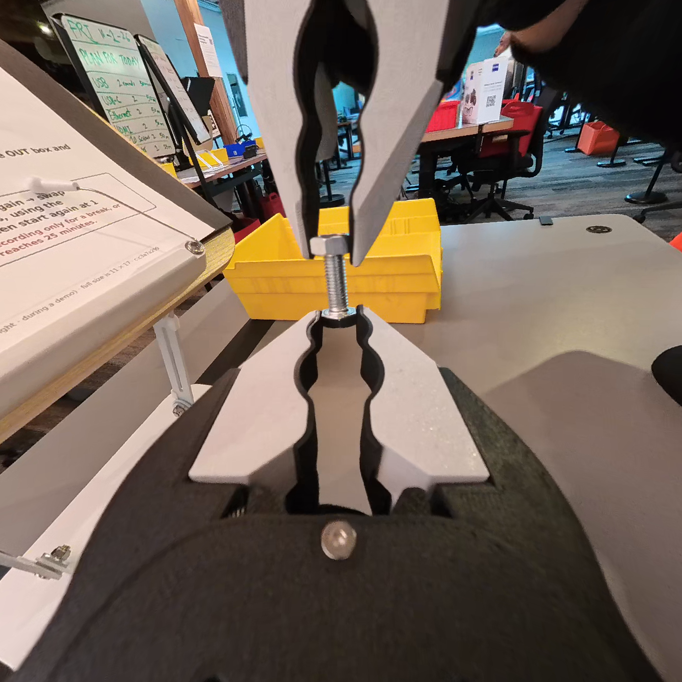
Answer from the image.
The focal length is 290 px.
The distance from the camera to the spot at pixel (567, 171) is 329.4 centimeters.
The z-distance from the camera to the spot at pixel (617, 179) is 282.2 centimeters.
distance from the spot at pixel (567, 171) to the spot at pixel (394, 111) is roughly 452.4 centimeters
